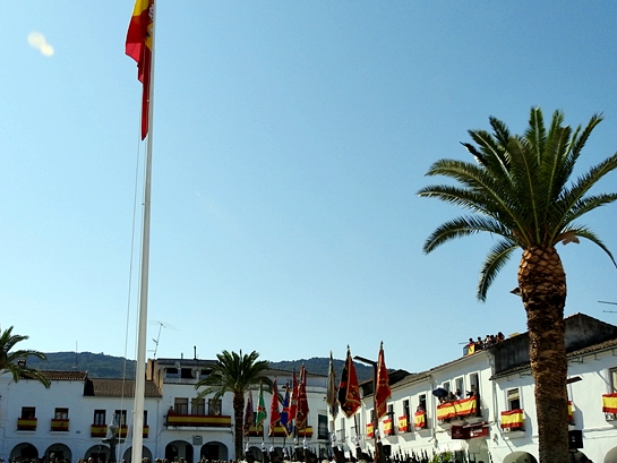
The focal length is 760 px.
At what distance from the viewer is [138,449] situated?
12437 mm

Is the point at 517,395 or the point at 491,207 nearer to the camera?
the point at 491,207

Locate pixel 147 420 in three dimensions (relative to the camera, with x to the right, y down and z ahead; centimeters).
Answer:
(-1229, 1446, 5701)

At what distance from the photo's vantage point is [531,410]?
33.1 m

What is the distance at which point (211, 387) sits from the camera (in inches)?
2201

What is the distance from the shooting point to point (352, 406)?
25256mm

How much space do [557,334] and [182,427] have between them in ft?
153

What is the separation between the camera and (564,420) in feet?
47.4

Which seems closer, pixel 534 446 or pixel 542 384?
pixel 542 384

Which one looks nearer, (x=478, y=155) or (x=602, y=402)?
(x=478, y=155)

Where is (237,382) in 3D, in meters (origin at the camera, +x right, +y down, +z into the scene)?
(-4.40, 9.29, 46.35)

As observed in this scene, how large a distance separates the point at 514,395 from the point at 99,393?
117 feet

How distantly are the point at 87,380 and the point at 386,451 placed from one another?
43949mm

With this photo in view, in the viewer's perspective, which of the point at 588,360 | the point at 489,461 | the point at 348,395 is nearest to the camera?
the point at 348,395

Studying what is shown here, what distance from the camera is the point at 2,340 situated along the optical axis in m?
40.4

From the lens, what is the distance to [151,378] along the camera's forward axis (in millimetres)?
65221

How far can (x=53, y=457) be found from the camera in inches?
1731

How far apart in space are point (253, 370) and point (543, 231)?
107 ft

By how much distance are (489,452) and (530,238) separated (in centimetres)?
2230

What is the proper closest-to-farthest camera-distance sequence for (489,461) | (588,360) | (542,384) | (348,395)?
1. (542,384)
2. (348,395)
3. (588,360)
4. (489,461)

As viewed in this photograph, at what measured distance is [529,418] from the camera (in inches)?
1298

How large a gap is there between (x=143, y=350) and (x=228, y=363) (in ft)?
112

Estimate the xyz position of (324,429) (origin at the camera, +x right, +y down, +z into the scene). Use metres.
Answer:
(1.34, 16.77, 63.72)
